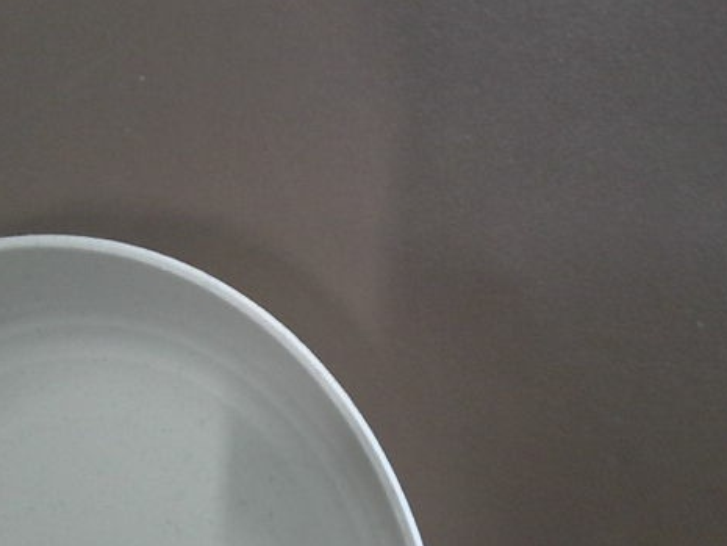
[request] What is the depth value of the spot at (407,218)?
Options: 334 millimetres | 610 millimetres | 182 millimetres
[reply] 182 millimetres
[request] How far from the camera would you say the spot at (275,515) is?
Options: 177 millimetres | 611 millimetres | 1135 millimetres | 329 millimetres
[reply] 177 millimetres
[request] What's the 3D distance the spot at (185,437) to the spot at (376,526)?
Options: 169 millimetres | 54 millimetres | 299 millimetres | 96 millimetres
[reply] 54 millimetres
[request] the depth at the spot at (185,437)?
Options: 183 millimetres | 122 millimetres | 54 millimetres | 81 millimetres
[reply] 183 millimetres
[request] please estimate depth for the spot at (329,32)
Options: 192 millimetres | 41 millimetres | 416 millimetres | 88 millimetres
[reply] 192 millimetres
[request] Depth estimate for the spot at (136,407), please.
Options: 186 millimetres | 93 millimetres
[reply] 186 millimetres
